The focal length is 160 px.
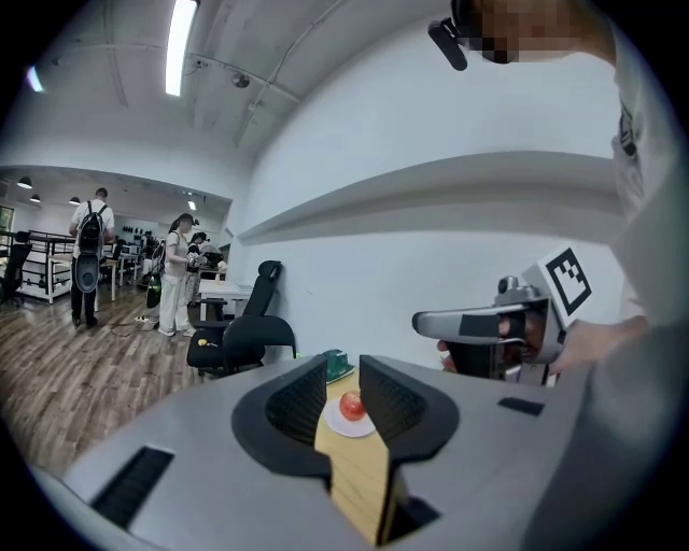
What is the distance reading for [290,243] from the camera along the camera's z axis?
1276 mm

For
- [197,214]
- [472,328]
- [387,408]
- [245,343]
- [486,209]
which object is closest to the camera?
[387,408]

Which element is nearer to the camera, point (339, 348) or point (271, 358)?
point (339, 348)

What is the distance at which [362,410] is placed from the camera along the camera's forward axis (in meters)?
0.36

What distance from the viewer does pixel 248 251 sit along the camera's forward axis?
7.602 feet

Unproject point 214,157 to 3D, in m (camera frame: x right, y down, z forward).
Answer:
(-2.315, -2.104, 2.047)

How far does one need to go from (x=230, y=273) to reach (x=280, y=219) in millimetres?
2179

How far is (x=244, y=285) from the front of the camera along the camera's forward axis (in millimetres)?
1977

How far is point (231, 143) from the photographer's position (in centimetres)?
218.5

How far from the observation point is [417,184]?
51.0cm

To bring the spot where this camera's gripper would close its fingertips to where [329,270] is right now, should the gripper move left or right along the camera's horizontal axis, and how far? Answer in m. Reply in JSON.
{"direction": "left", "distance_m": 0.090}

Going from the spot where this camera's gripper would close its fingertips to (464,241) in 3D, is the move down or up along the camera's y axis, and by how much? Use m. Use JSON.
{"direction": "up", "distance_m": 0.163}

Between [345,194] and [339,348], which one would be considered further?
[339,348]

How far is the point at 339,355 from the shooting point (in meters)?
0.63

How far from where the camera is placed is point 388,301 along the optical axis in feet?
2.05

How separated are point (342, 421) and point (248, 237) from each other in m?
2.63

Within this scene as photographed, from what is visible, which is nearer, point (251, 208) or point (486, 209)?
point (486, 209)

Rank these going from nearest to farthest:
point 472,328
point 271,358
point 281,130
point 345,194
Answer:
point 472,328
point 345,194
point 271,358
point 281,130

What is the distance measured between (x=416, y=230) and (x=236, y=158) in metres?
3.53

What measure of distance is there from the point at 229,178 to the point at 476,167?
348.9cm

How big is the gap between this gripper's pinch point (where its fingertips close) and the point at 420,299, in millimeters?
501

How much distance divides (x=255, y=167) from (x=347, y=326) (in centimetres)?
318.3

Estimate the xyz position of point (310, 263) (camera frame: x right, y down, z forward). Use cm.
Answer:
(-22.1, -8.0, 103.3)

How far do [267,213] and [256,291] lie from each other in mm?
694

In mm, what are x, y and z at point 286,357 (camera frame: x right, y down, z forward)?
(-459, 655, 1171)

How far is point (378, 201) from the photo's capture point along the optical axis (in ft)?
2.29

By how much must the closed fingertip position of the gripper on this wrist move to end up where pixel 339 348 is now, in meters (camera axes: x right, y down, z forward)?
(-0.034, 0.314, 0.668)
